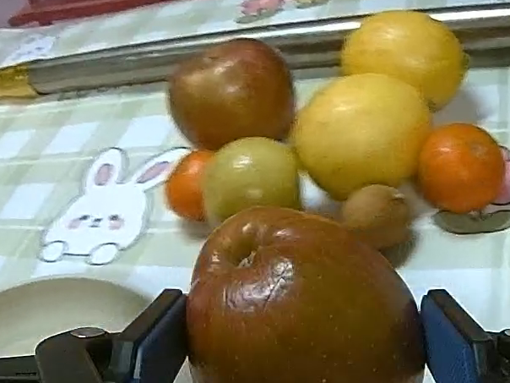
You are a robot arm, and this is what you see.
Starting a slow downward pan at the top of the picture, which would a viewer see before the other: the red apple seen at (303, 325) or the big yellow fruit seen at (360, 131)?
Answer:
The big yellow fruit
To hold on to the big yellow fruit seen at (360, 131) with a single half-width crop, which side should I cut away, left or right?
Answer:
Left
